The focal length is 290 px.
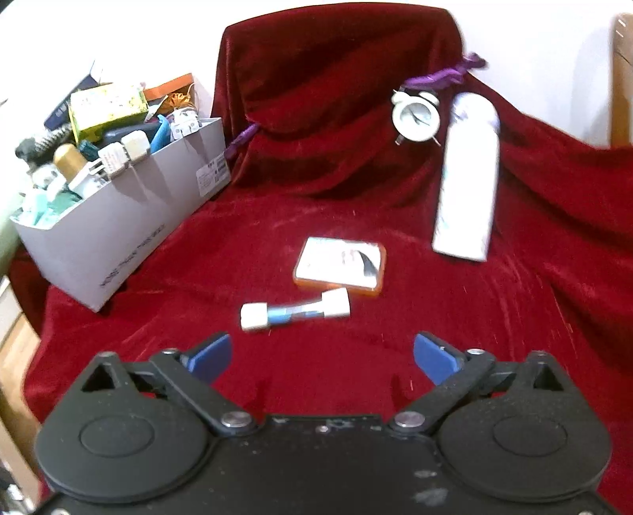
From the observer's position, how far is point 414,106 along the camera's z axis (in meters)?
0.285

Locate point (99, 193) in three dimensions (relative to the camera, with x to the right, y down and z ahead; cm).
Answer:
(-23.5, -7.2, 23.6)

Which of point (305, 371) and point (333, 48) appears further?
point (333, 48)

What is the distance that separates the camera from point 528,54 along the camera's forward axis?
226mm

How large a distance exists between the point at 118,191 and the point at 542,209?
0.475 meters

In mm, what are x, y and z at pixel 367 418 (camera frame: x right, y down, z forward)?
(9, 34, 57)

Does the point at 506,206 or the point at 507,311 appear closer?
the point at 507,311

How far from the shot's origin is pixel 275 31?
0.261 meters

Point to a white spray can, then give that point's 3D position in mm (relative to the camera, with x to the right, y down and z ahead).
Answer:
(467, 178), at (154, -90, 283)

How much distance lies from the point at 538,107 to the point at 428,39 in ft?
0.587

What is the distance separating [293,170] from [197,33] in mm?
275

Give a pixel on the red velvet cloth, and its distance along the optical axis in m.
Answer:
(356, 198), 0.382 m

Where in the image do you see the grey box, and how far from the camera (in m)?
(119, 222), 0.272 m

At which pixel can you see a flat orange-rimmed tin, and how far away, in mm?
(340, 266), 278 mm

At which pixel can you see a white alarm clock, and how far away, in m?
(415,117), 0.290 m

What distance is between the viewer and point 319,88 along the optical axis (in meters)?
0.307

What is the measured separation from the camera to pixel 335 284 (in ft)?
0.881

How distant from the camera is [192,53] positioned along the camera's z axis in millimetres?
336

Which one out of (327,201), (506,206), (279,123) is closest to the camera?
(506,206)

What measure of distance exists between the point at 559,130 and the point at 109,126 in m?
0.549

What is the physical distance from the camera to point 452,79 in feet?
0.820

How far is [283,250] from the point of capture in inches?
13.01
